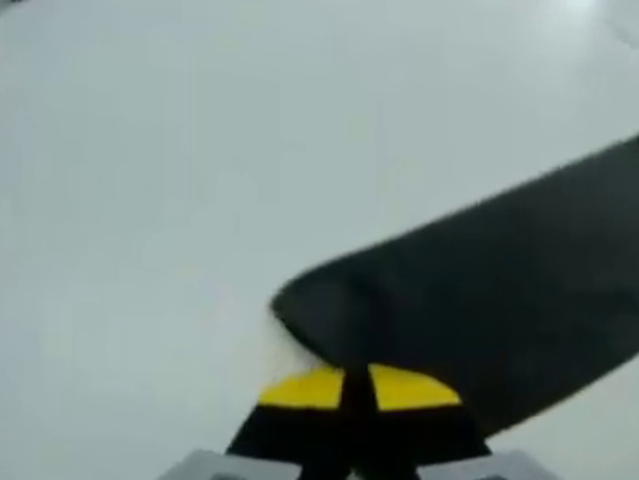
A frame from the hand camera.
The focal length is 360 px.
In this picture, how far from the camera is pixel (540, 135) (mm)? approx. 193 millimetres
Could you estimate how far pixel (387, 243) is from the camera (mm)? approx. 152 millimetres
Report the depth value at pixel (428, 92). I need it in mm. approx. 215 millimetres
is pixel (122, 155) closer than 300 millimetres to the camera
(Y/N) Y
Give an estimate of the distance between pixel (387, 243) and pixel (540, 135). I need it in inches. approx. 5.3 inches
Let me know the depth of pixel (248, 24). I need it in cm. approx. 28.0 centimetres
